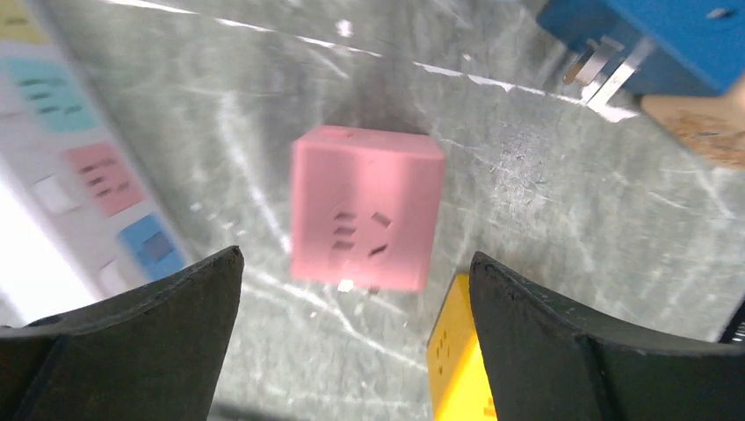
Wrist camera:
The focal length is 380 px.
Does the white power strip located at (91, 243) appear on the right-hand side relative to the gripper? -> no
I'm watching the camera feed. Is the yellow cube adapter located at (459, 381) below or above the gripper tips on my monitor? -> below
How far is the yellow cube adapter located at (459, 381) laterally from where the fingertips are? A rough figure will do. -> right by 2 in
